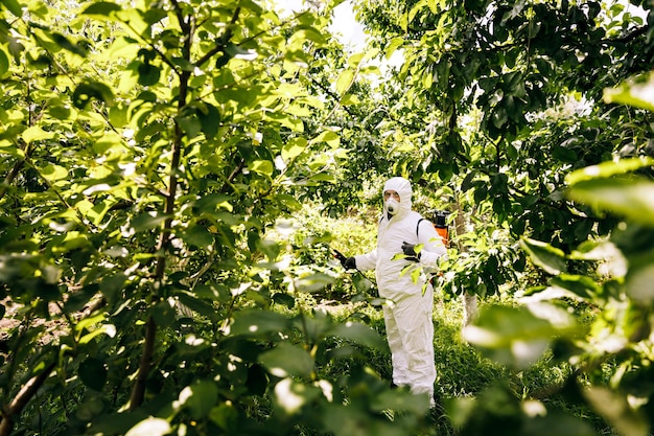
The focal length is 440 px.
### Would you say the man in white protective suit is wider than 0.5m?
Yes.

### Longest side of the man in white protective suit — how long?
1.70m.

